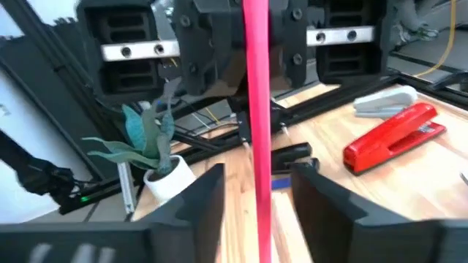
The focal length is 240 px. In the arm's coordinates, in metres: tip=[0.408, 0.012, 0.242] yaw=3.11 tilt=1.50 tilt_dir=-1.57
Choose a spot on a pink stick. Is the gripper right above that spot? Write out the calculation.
Pink stick: at (256, 109)
Spot straight below the gripper: below the image
Offset right in the image ≈ 0.008 m
Offset up in the image ≈ -0.007 m (measured in the arm's xy plane; from this camera angle, the point appears above the landing spot)
Image right, in the arm's axes = (cos(yaw), sin(yaw)) = (cos(3.11), sin(3.11)) = (-1.000, 0.032)
Image up, in the arm's axes = (-sin(yaw), cos(yaw)) = (-0.032, -1.000)
Move = offset right * image right + offset up * image up = 0.008 * (-1.000, 0.032) + (-0.007) * (-0.032, -1.000) = (-0.008, 0.007) m
New position = tip + move = (0.408, 0.012) + (-0.008, 0.007) = (0.400, 0.019) m
Distance to move = sqrt((-0.008)^2 + 0.007^2) = 0.011 m
Lined up (within 0.02 m)? 0.011 < 0.02, so yes
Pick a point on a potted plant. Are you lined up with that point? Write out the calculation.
Potted plant: at (150, 147)
Spot straight below the gripper: below the image
Offset right in the image ≈ -0.229 m
Offset up in the image ≈ 0.311 m
Image right, in the arm's axes = (cos(yaw), sin(yaw)) = (cos(3.11), sin(3.11)) = (-1.000, 0.032)
Image up, in the arm's axes = (-sin(yaw), cos(yaw)) = (-0.032, -1.000)
Move = offset right * image right + offset up * image up = -0.229 * (-1.000, 0.032) + 0.311 * (-0.032, -1.000) = (0.219, -0.318) m
New position = tip + move = (0.408, 0.012) + (0.219, -0.318) = (0.627, -0.306) m
Distance to move = sqrt(0.219^2 + (-0.318)^2) = 0.386 m
Lined up (within 0.02 m)? 0.386 >= 0.02, so no
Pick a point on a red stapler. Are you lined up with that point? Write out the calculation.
Red stapler: at (395, 137)
Spot straight below the gripper: below the image
Offset right in the image ≈ 0.189 m
Offset up in the image ≈ 0.258 m
Image right, in the arm's axes = (cos(yaw), sin(yaw)) = (cos(3.11), sin(3.11)) = (-1.000, 0.032)
Image up, in the arm's axes = (-sin(yaw), cos(yaw)) = (-0.032, -1.000)
Move = offset right * image right + offset up * image up = 0.189 * (-1.000, 0.032) + 0.258 * (-0.032, -1.000) = (-0.197, -0.252) m
New position = tip + move = (0.408, 0.012) + (-0.197, -0.252) = (0.211, -0.240) m
Distance to move = sqrt((-0.197)^2 + (-0.252)^2) = 0.320 m
Lined up (within 0.02 m)? 0.320 >= 0.02, so no
